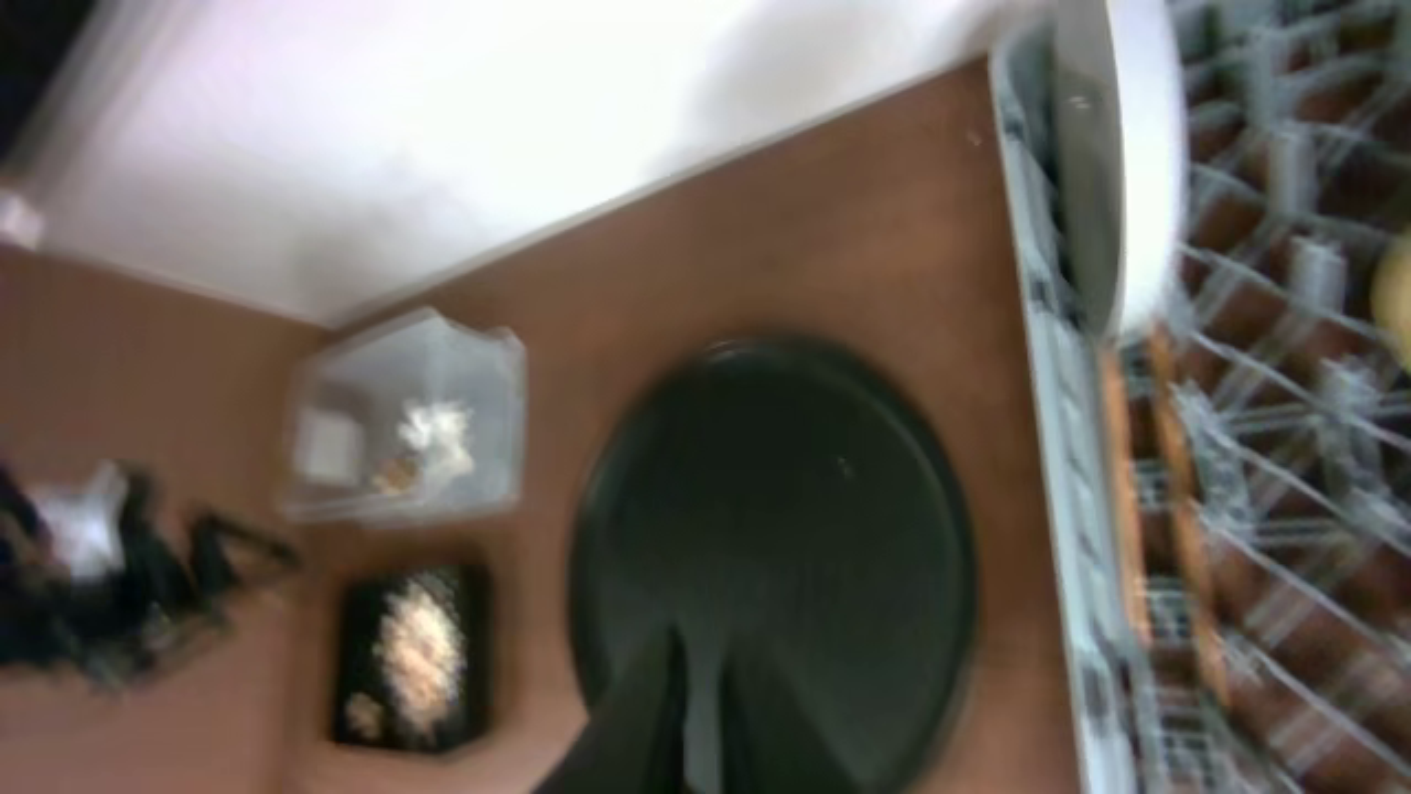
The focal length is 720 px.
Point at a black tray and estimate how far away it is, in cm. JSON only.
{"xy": [464, 581], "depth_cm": 74.3}
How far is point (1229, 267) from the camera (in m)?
0.372
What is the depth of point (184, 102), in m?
0.588
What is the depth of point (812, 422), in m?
0.525
